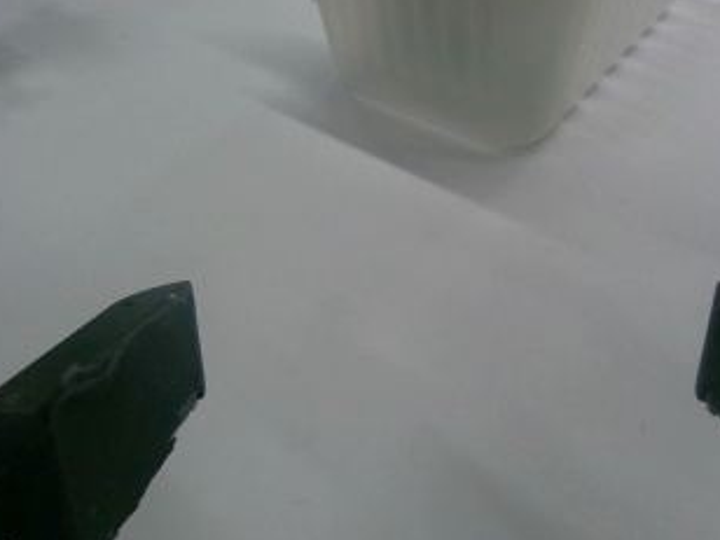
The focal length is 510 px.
Would you say point (468, 169) or the bin at pixel (494, 59) is farther from the camera?
point (468, 169)
Give me the direct distance from point (468, 169) to the bin at pixel (494, 59).
about 54 mm
what depth is point (447, 480) at
about 157 mm
